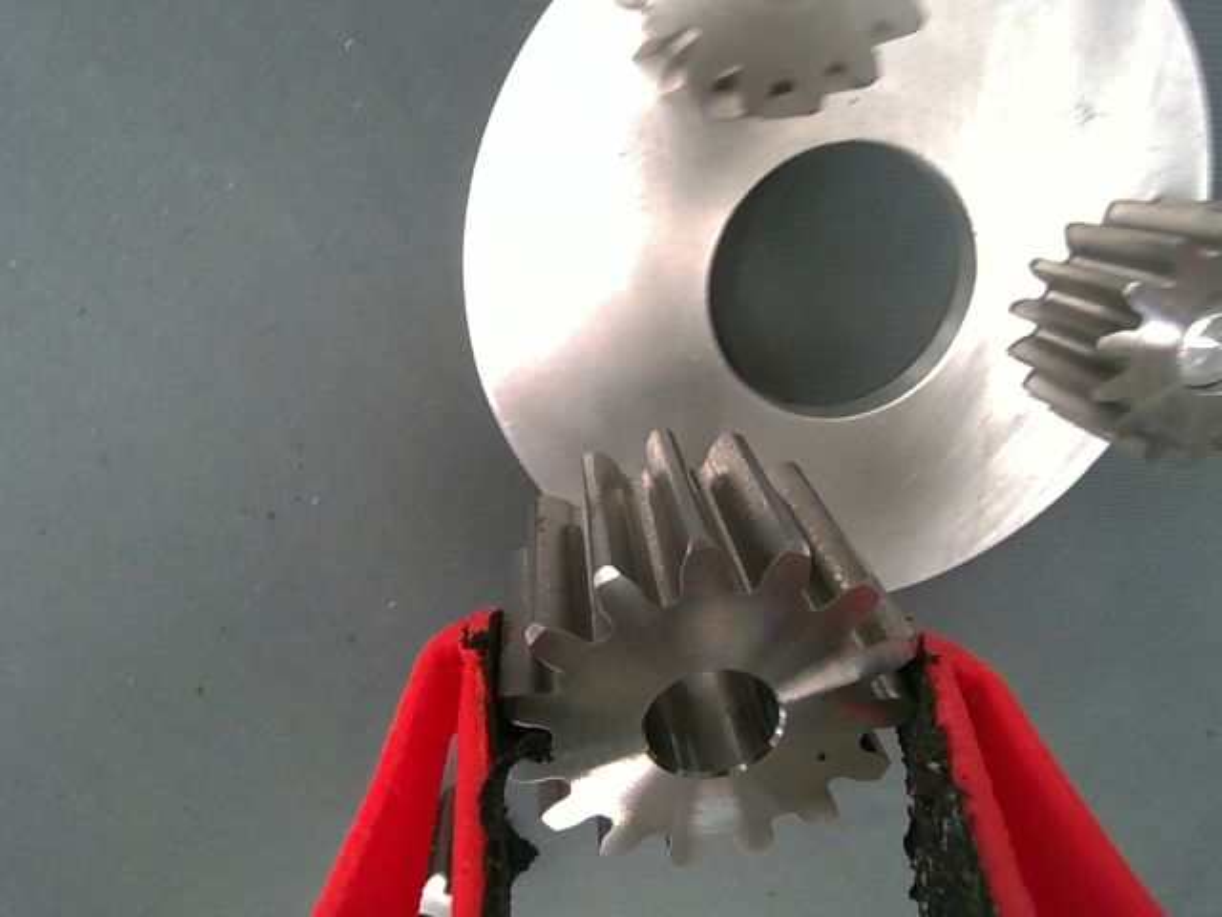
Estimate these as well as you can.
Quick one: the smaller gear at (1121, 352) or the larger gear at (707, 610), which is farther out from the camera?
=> The smaller gear.
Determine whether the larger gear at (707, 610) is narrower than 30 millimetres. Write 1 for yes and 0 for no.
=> 0
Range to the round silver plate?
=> About 129 millimetres.
